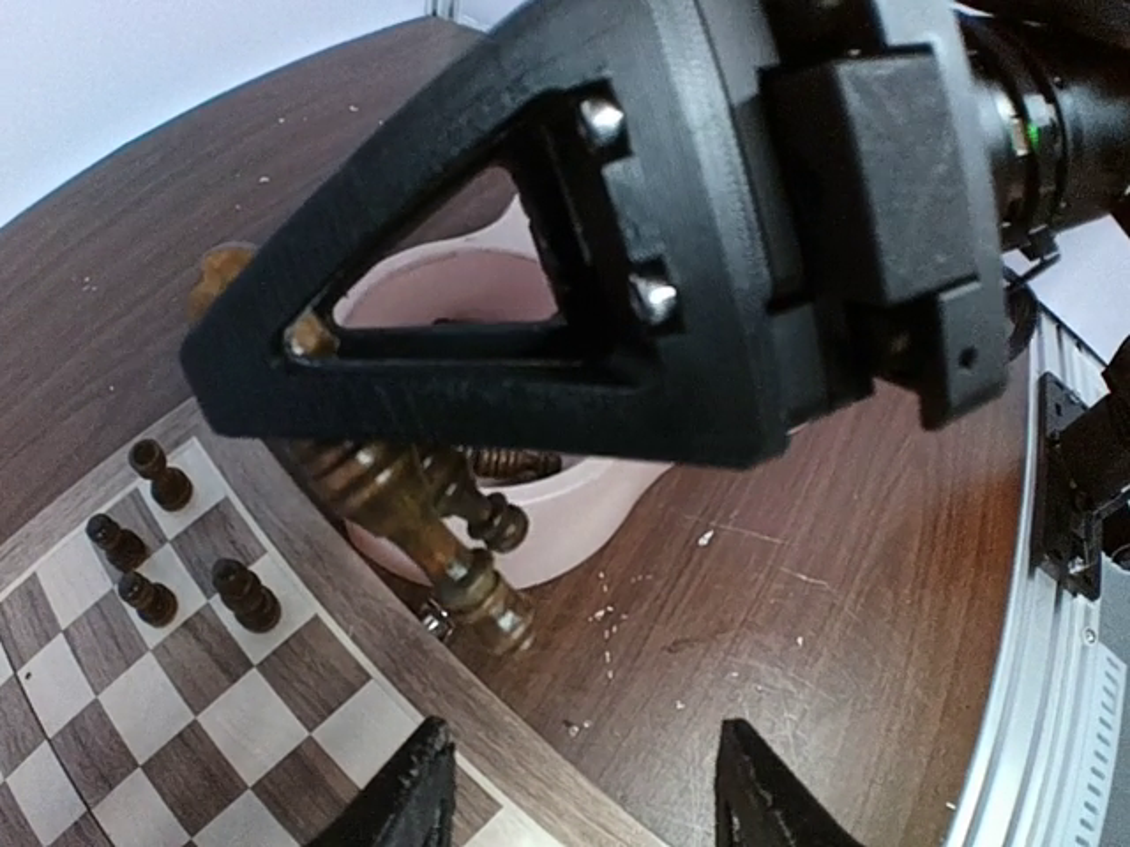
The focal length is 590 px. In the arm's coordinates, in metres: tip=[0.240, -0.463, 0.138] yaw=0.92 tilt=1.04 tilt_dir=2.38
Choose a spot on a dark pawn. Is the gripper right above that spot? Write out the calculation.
Dark pawn: at (119, 546)
Spot straight below the gripper: (527, 771)
Offset right in the picture ≈ -0.155 m
Offset up in the picture ≈ 0.053 m
Picture right, in the arm's axes = (cos(yaw), sin(yaw)) = (cos(0.92), sin(0.92)) = (0.606, 0.796)
Picture up, in the arm's axes = (-sin(yaw), cos(yaw)) = (-0.796, 0.606)
Move = offset right × picture right + offset up × picture up = -0.155 × (0.606, 0.796) + 0.053 × (-0.796, 0.606) = (-0.136, -0.091) m
Goal = tip + move = (0.240, -0.463) + (-0.136, -0.091) = (0.104, -0.554) m
Length of the move = √((-0.136)² + (-0.091)²) = 0.164 m
Lined up (within 0.02 m)? 0.164 ≥ 0.02, so no
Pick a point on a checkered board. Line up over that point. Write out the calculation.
Checkered board: at (198, 731)
Spot straight below the gripper: (527, 771)
Offset right in the picture ≈ -0.114 m
Offset up in the picture ≈ -0.002 m
Picture right, in the arm's axes = (cos(yaw), sin(yaw)) = (cos(0.92), sin(0.92)) = (0.606, 0.796)
Picture up, in the arm's axes = (-sin(yaw), cos(yaw)) = (-0.796, 0.606)
Move = offset right × picture right + offset up × picture up = -0.114 × (0.606, 0.796) + (-0.002) × (-0.796, 0.606) = (-0.067, -0.092) m
Goal = tip + move = (0.240, -0.463) + (-0.067, -0.092) = (0.173, -0.555) m
Length of the move = √((-0.067)² + (-0.092)²) = 0.114 m
Already lined up (within 0.02 m)? 0.114 ≥ 0.02, so no
